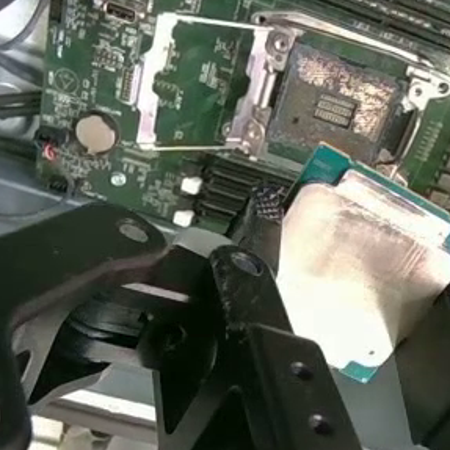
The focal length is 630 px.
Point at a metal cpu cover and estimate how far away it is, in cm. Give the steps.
Position in the image: (370, 253)
Opposite edges: (284, 218), (424, 311)
Apparent size = √((424 − 284)² + (311 − 218)²) = 168 px
Actual size ≈ 3.9 cm
Distance = focal length × actual size ÷ apparent size = 630 × 3.9 ÷ 168 = 14.6 cm
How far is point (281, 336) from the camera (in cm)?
9.2
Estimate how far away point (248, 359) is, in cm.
8.7
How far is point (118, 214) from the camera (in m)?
0.11
